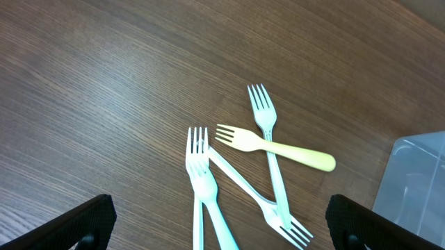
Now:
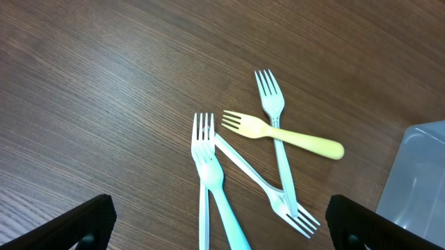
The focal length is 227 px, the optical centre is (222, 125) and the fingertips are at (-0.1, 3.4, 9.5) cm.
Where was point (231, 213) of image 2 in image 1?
[225, 227]
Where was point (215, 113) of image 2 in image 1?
[209, 127]
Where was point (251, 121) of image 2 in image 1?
[244, 135]
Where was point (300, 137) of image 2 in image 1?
[293, 150]
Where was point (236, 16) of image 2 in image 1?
[230, 33]
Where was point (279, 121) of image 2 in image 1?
[271, 134]
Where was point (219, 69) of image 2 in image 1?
[213, 84]
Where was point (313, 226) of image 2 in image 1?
[307, 239]
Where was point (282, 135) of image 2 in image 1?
[275, 148]
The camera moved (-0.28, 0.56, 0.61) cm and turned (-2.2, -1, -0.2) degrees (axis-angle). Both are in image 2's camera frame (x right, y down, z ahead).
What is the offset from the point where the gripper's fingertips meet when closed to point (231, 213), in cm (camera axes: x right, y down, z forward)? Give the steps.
Match in image 1: (225, 227)
Lens distortion: small
Without the rotation = (225, 227) rotated by (2.2, 1, 0.2) degrees = (229, 217)
Parallax in y = 217 - 213 = 4 px, too small to triangulate
Depth ≈ 25.1 cm
Right of the camera = (x - centre x) · depth / focal length = (231 - 222) · 25.1 / 227 = 1.0 cm
Down from the camera = (y - centre y) · depth / focal length = (213 - 125) · 25.1 / 227 = 9.7 cm
From the fingertips = (right, down, depth) - fingertips = (1.0, 9.7, 25.1) - (-0.1, 3.4, 9.5) = (1.1, 6.3, 15.6) cm
Is that point where the fingertips would close? no
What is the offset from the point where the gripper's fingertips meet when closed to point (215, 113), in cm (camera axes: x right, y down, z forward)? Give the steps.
Match in image 1: (209, 127)
Lens distortion: small
Without the rotation = (209, 127) rotated by (2.2, 1, 0.2) degrees = (213, 118)
Parallax in y = 118 - 113 = 5 px, too small to triangulate
Depth ≈ 26.8 cm
Right of the camera = (x - centre x) · depth / focal length = (215 - 222) · 26.8 / 227 = -0.8 cm
Down from the camera = (y - centre y) · depth / focal length = (113 - 125) · 26.8 / 227 = -1.4 cm
From the fingertips = (right, down, depth) - fingertips = (-0.8, -1.4, 26.8) - (-0.1, 3.4, 9.5) = (-0.7, -4.8, 17.3) cm
Is that point where the fingertips would close? no
